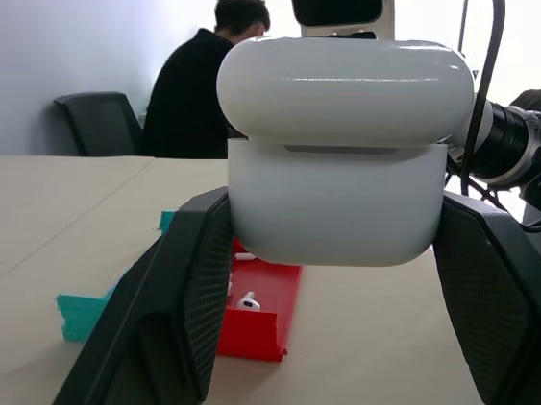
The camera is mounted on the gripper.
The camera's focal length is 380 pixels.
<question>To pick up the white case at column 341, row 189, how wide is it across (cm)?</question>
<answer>5.0 cm</answer>
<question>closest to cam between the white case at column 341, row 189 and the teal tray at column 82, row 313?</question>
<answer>The white case</answer>
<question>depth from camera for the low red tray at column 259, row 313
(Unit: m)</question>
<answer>0.235 m</answer>
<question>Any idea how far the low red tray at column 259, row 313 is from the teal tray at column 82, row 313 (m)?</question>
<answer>0.130 m</answer>
